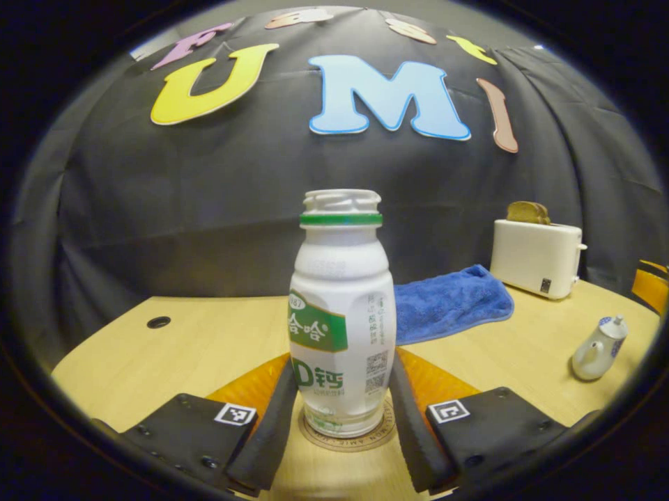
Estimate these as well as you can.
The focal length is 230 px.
- lens-to-pixel (150, 312) distance (inches): 13.7
- Euclidean pixel (430, 173)–pixel (281, 170) (inches): 12.8
- est. distance pixel (433, 291) to pixel (297, 160) (inches): 14.7
- pixel (433, 291) vs pixel (281, 170) nearer camera: pixel (433, 291)
- distance camera to pixel (374, 300) (inches): 3.6
